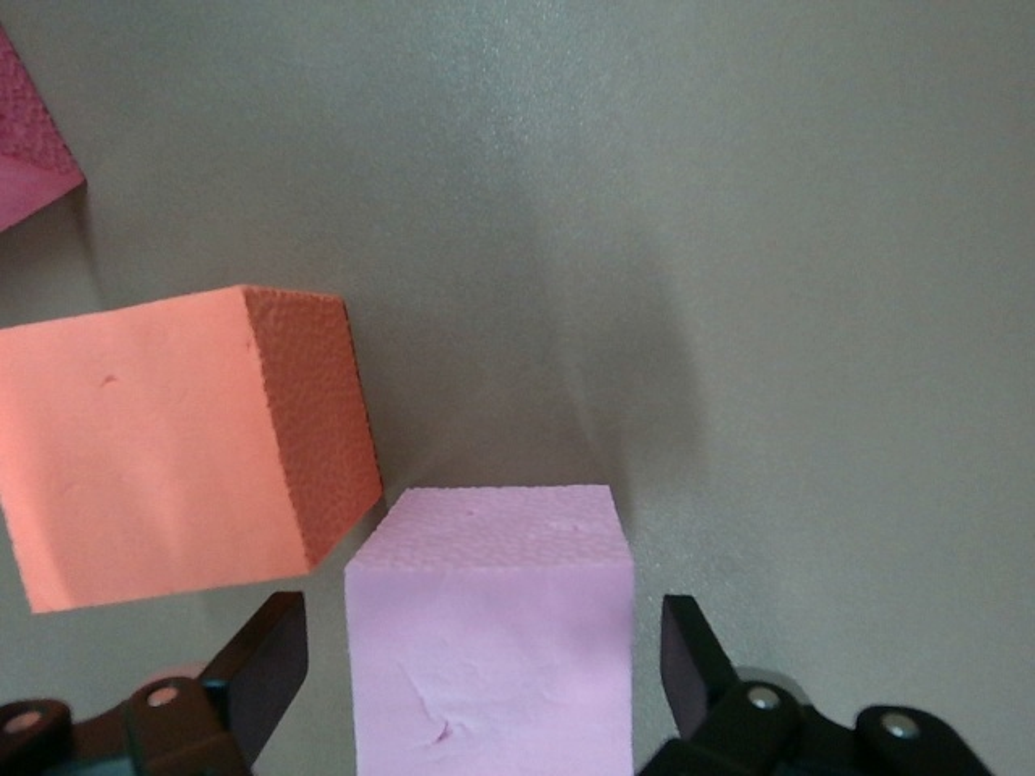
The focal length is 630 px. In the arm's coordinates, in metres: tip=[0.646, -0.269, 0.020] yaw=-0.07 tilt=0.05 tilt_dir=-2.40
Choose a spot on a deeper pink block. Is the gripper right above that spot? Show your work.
Deeper pink block: at (41, 173)
Where the gripper would land: (483, 631)
Offset right in the picture ≈ -0.116 m
Offset up in the picture ≈ 0.123 m
Picture right, in the arm's axes = (cos(yaw), sin(yaw)) = (cos(-0.07), sin(-0.07)) = (0.998, -0.070)
Picture up, in the arm's axes = (-sin(yaw), cos(yaw)) = (0.070, 0.998)
Move = offset right × picture right + offset up × picture up = -0.116 × (0.998, -0.070) + 0.123 × (0.070, 0.998) = (-0.107, 0.131) m
Target = tip + move = (0.646, -0.269) + (-0.107, 0.131) = (0.539, -0.138) m
Length of the move = √((-0.107)² + 0.131²) = 0.169 m
Lined up (within 0.02 m)? 0.169 ≥ 0.02, so no
